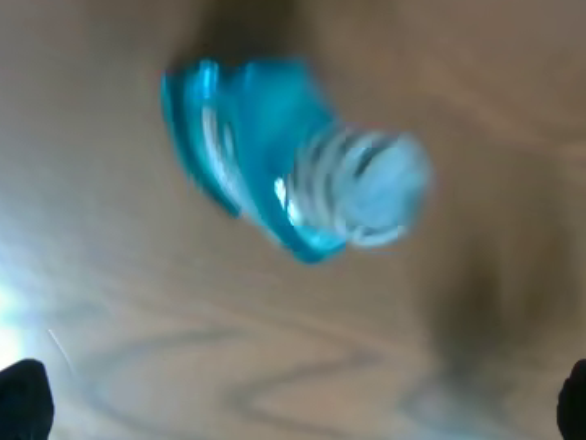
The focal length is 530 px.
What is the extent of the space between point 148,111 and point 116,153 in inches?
1.13

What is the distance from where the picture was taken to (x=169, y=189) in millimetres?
301

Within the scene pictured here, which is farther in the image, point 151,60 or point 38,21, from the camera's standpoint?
point 151,60

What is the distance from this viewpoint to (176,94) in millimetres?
283

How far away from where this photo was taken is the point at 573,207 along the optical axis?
442 millimetres

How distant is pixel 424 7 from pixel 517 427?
1.204 feet

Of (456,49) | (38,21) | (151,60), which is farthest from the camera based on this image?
(456,49)

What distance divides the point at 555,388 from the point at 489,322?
0.121 metres

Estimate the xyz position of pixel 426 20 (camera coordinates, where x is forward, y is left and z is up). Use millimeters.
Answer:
(346, -89, 133)

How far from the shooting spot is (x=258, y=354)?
34.6 cm

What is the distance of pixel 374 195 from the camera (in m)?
0.182

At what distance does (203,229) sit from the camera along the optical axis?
31.4 cm

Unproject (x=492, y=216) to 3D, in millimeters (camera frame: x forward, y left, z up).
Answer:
(406, -154, 3)

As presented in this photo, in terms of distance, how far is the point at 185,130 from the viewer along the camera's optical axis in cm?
27.8

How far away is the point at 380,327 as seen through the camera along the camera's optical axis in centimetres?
38.3

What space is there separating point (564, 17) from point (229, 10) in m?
0.267

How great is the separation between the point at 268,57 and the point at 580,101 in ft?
0.894

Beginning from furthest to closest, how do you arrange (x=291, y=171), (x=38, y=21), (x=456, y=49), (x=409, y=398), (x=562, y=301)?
(x=562, y=301) > (x=409, y=398) > (x=456, y=49) > (x=38, y=21) > (x=291, y=171)

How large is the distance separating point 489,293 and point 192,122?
28.2 cm

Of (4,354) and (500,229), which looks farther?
(500,229)

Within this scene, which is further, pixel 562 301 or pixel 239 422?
pixel 562 301

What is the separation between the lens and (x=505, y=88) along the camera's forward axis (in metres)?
0.386

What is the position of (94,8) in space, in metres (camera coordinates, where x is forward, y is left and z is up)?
(0.265, 0.101, 0.107)
